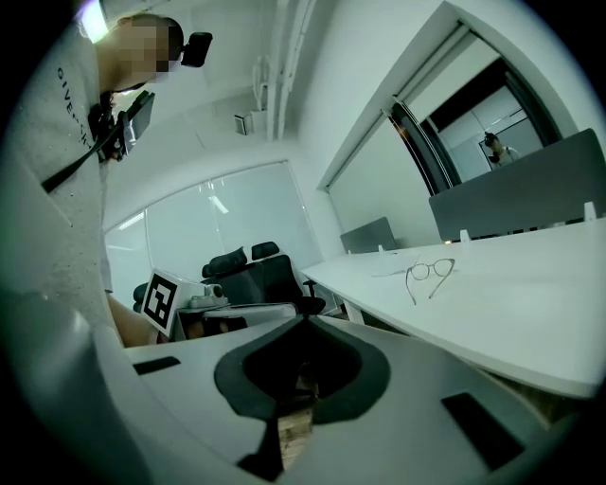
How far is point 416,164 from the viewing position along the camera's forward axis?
75.0cm

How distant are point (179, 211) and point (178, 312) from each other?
233.9 centimetres

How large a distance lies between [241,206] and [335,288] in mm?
1734

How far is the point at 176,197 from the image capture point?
1.66 meters

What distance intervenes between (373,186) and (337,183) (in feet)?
2.14

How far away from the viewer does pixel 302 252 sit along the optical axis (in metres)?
1.95

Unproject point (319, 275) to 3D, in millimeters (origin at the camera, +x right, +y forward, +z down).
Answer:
(116, 1104, 247)

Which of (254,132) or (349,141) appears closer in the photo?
(349,141)

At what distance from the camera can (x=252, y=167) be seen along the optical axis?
1.94 metres

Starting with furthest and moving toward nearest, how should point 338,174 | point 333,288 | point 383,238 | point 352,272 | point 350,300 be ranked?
point 338,174, point 383,238, point 352,272, point 333,288, point 350,300

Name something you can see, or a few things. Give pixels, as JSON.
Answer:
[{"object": "glasses", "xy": [424, 272]}]

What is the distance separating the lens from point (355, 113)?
33.88 inches

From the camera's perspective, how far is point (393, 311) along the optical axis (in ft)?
1.00

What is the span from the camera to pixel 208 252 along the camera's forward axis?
5.534ft

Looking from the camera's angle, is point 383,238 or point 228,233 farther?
point 228,233

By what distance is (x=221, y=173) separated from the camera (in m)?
1.83

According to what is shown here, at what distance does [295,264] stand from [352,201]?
1.08m

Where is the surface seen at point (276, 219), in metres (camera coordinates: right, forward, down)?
(-0.382, 1.933, -0.334)
